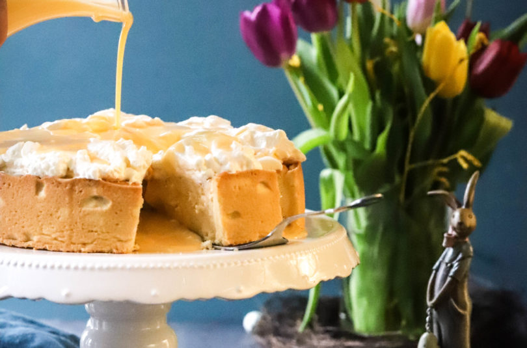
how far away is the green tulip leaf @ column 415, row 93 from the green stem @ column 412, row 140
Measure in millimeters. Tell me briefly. About 55 mm apart.
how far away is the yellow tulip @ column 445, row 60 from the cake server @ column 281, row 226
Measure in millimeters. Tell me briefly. About 333 mm apart.
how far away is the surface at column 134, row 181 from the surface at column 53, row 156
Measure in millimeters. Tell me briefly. About 72 mm apart.
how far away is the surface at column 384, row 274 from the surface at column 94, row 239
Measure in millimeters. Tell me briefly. About 410 mm apart.
